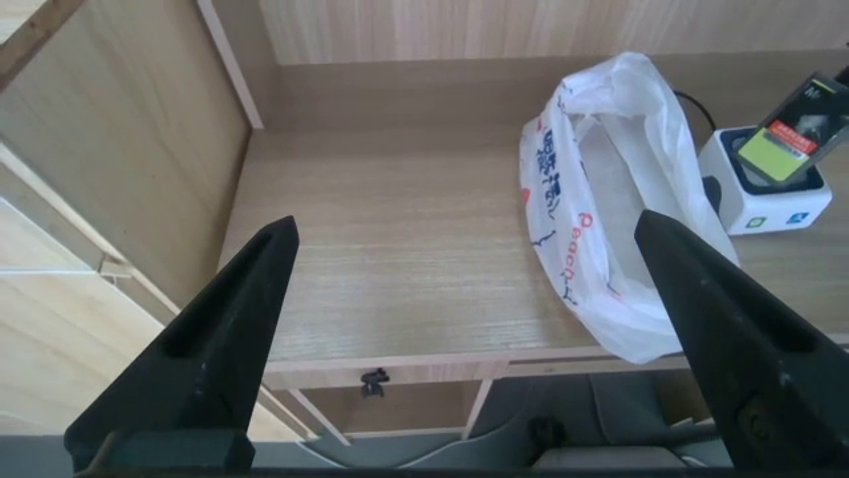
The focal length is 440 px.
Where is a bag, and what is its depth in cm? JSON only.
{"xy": [608, 166], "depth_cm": 55.9}
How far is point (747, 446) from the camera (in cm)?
8.7
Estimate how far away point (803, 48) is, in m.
0.708
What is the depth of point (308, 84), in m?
0.654
